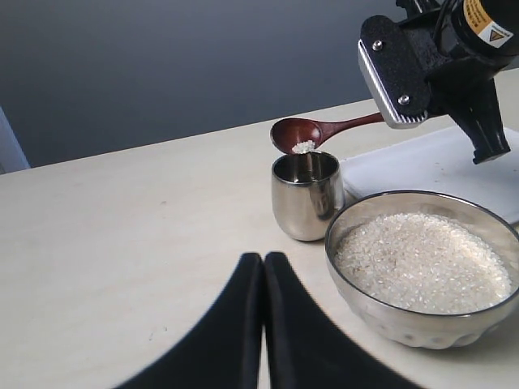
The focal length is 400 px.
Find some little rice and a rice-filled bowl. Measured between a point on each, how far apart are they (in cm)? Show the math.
Little rice: at (303, 147), depth ≈ 43.9 cm
Rice-filled bowl: at (382, 315), depth ≈ 27.7 cm
Gap in the image plane ≈ 13.3 cm
Depth gap = 43.9 - 27.7 = 16.2 cm
Distance = sqrt(gap in the image plane^2 + depth gap^2) = sqrt(13.3^2 + 16.2^2) = 21.0 cm
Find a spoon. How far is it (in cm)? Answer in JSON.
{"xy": [312, 131], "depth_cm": 45.1}
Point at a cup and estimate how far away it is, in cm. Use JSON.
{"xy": [306, 198], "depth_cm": 39.4}
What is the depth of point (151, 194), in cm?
56.8
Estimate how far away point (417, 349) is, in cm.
30.4
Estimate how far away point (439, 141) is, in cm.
59.1
